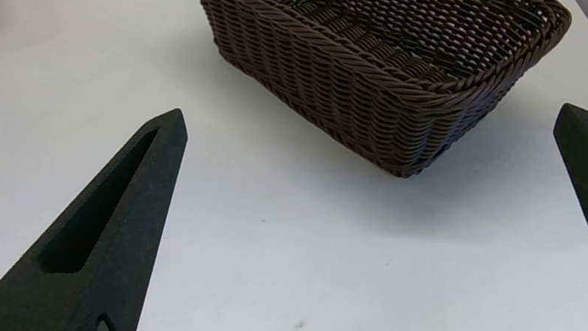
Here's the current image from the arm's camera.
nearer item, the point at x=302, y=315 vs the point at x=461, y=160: The point at x=302, y=315.
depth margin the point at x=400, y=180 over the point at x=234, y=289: 6.3 cm.
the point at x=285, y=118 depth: 40.1 cm.
